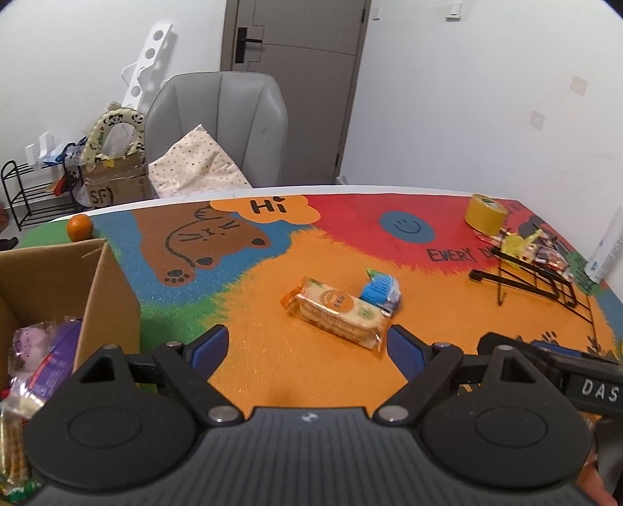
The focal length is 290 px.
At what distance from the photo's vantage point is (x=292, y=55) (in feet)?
4.751

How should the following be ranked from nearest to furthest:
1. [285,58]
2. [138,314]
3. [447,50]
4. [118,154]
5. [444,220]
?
[138,314] → [444,220] → [447,50] → [118,154] → [285,58]

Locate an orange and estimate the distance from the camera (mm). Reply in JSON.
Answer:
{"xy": [80, 228], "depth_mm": 302}

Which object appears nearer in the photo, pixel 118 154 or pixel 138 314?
pixel 138 314

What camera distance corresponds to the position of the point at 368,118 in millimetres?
1590

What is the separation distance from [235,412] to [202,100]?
3.242 feet

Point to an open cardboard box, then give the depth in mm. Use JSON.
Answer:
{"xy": [94, 296], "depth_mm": 140}

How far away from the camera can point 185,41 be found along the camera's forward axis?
1.199 metres

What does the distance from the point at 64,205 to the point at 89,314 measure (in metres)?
2.029

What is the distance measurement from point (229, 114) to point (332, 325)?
843 mm

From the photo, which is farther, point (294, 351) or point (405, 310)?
point (405, 310)

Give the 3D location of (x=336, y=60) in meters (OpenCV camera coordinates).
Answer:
(0.180, -1.277, 1.532)

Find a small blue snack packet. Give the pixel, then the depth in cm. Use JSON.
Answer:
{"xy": [380, 290], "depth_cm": 28.4}

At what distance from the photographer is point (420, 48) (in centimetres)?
101.7

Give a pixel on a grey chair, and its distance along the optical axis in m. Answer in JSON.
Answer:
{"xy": [218, 125], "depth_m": 0.863}

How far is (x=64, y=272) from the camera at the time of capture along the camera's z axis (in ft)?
0.577

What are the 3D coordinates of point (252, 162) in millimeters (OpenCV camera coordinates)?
(-184, -320, 897)

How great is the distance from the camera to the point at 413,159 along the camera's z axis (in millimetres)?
1255

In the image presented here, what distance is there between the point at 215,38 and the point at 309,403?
5.980ft

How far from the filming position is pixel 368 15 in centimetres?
133.0

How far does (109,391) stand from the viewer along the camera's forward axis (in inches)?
2.28
